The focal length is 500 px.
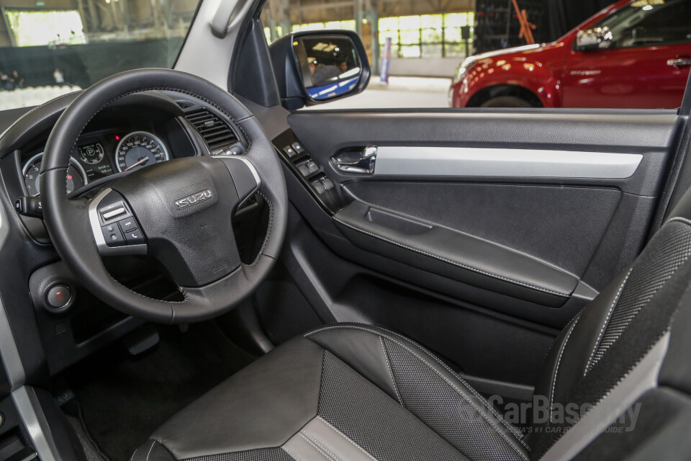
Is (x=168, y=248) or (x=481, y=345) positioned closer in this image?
(x=168, y=248)

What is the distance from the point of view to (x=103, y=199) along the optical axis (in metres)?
0.89

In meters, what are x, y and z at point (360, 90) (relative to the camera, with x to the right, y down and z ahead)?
(0.05, -0.48, 1.73)

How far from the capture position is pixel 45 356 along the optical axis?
1.04 metres

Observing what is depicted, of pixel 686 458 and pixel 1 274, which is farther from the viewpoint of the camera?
pixel 1 274

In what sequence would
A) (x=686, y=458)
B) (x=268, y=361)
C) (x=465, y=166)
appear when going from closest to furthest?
(x=686, y=458), (x=268, y=361), (x=465, y=166)

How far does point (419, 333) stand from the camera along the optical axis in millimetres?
1428

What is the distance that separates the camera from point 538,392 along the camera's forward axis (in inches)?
30.1

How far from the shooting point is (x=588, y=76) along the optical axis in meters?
2.77

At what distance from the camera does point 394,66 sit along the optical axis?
7.84 meters

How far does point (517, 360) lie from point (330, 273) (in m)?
0.59

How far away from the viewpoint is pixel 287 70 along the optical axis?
155 centimetres

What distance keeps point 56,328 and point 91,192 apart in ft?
1.02

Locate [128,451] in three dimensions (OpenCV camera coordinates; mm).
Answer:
(-608, 620, 1414)

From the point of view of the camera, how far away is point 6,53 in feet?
4.08

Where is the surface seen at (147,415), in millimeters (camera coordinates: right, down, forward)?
(-594, 558, 1519)

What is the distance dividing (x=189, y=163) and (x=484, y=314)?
2.65 ft

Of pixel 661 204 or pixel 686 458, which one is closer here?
pixel 686 458

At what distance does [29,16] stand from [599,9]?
13.0 feet

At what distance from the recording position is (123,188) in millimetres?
918

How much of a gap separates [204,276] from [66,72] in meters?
0.84

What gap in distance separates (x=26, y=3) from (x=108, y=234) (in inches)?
32.3

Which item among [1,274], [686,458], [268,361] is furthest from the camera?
[268,361]
